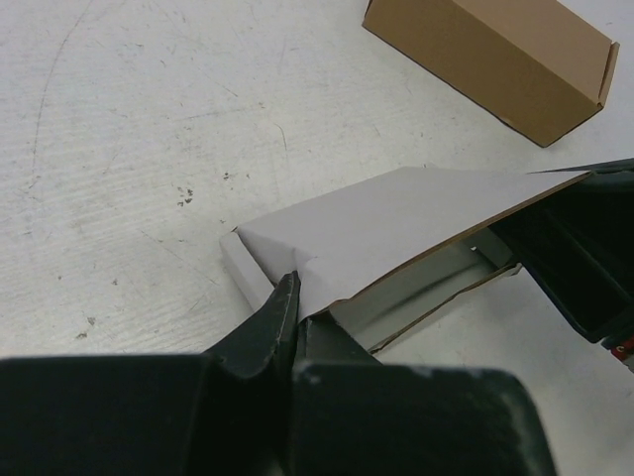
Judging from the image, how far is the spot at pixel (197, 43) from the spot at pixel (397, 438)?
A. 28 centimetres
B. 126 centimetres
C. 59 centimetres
A. 28 centimetres
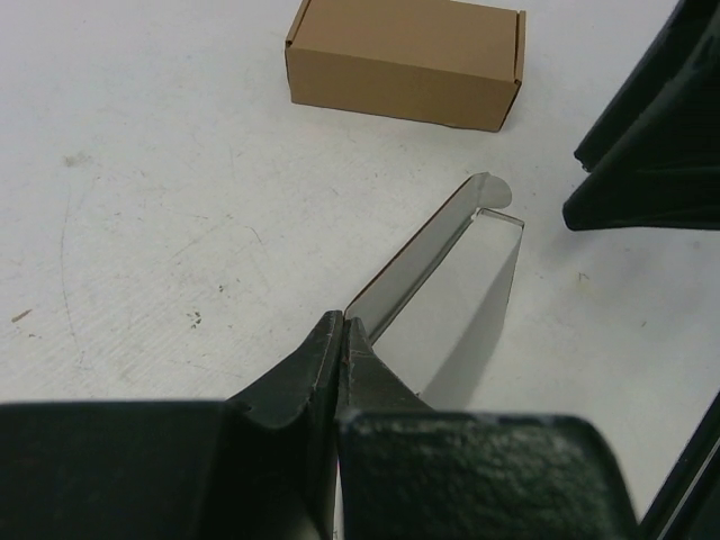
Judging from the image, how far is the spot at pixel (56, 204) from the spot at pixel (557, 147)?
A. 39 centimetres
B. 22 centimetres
A. 39 centimetres
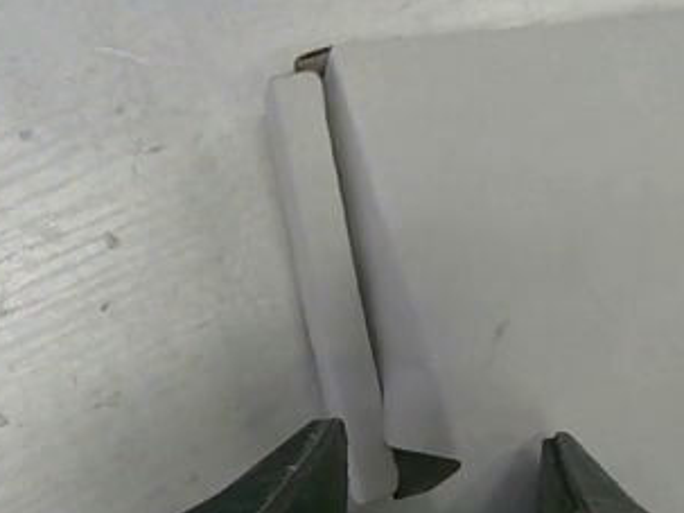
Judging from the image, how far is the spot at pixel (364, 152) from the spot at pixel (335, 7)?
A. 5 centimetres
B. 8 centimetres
A. 5 centimetres
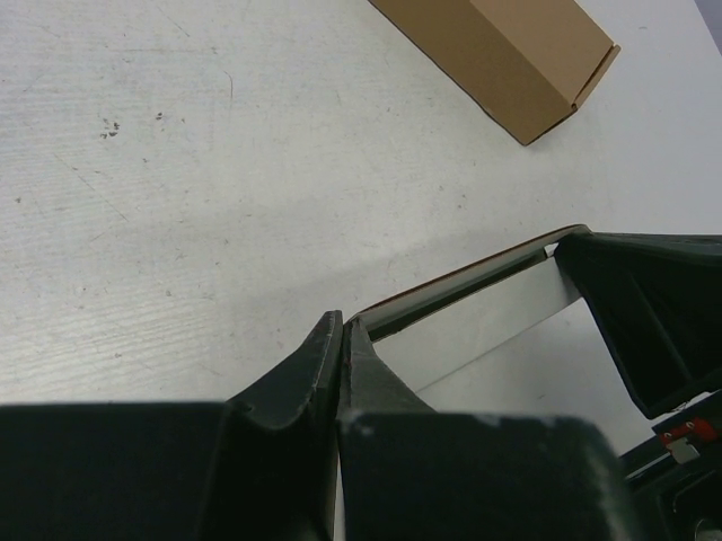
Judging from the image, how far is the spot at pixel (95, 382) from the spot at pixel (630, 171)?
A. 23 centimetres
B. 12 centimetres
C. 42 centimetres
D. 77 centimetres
C. 42 centimetres
